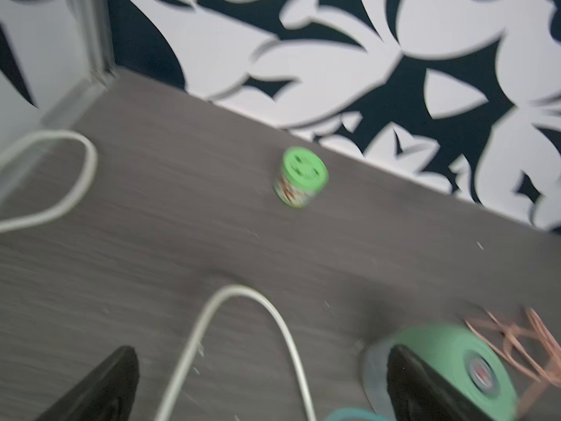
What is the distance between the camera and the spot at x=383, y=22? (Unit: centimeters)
That's 40.5 centimeters.
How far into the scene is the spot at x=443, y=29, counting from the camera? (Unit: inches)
About 16.1 inches from the camera.
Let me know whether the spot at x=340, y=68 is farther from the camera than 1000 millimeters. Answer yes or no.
No.
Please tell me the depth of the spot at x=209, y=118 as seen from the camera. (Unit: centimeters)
I'd say 44.3 centimeters.
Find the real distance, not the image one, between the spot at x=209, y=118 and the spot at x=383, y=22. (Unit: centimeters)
About 29.6 centimeters apart.
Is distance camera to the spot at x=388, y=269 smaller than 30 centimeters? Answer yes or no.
No.
